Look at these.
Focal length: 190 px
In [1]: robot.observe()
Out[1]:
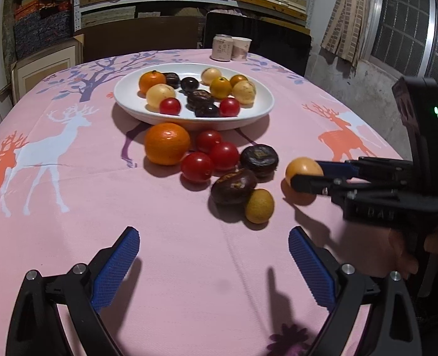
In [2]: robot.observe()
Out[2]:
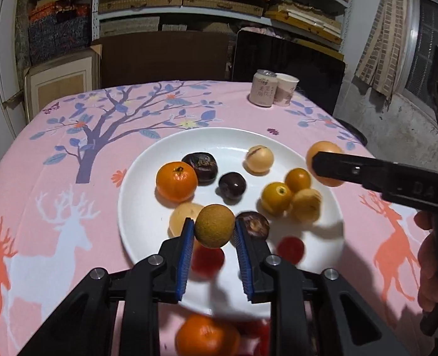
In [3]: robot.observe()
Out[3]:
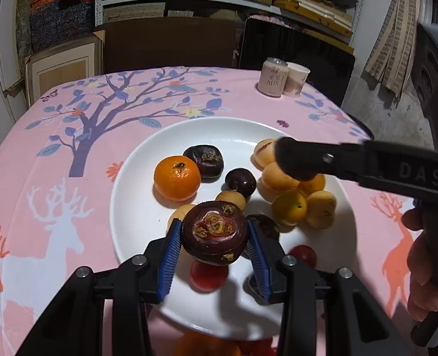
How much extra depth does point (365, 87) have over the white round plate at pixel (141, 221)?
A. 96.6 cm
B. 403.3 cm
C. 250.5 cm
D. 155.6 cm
A.

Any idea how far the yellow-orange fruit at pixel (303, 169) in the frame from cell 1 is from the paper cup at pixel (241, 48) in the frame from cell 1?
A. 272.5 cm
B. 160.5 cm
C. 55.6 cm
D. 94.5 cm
C.

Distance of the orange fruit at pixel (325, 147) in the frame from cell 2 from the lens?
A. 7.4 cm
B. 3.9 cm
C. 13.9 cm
C.

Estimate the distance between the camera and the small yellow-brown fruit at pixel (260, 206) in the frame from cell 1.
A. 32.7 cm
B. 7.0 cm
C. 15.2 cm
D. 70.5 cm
C.

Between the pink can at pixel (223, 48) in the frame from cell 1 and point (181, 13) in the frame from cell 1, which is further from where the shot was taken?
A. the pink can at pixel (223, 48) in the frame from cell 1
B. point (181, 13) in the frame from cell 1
B.

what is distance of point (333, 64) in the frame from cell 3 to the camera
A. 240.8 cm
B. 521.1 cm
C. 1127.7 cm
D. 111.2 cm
D.

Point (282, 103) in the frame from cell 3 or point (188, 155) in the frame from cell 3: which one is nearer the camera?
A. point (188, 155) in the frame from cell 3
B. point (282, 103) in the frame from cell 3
A.

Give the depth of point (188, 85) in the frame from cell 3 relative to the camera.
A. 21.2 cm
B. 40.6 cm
B.

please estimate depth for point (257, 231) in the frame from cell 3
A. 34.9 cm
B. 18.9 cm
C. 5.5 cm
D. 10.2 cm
D.

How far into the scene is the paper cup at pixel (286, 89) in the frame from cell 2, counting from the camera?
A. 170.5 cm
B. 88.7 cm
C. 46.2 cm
C.

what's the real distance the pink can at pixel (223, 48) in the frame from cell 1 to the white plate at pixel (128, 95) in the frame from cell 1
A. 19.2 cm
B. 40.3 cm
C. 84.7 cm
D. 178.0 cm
B.

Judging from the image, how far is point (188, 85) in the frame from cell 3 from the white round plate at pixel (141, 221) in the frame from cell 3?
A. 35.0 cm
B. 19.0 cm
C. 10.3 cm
A.

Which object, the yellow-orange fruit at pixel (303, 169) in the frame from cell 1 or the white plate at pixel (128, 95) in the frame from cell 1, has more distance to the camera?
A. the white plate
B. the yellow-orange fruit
A.

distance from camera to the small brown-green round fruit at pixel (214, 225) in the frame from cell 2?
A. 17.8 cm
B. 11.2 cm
B.

